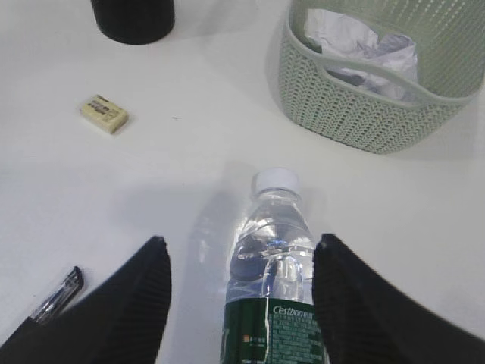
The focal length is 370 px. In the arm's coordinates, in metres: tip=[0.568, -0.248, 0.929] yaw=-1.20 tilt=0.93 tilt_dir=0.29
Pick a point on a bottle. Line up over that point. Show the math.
Bottle: at (274, 273)
Where the gripper would land: (213, 310)
Error right in the image ~ 0.032 m
Error up in the image ~ 0.012 m
Image right, in the arm's axes = (cos(yaw), sin(yaw)) = (cos(-1.20), sin(-1.20)) = (0.362, -0.932)
Image up, in the arm's axes = (-sin(yaw), cos(yaw)) = (0.932, 0.362)
Move = error right * image right + error up * image up = 0.032 * (0.362, -0.932) + 0.012 * (0.932, 0.362) = (0.023, -0.025) m
Target = tip + move = (0.568, -0.248) + (0.023, -0.025) = (0.591, -0.273) m
Length of the move = sqrt(0.023**2 + (-0.025)**2) = 0.034 m
Lined up already (within 0.02 m)? 0.034 >= 0.02, so no
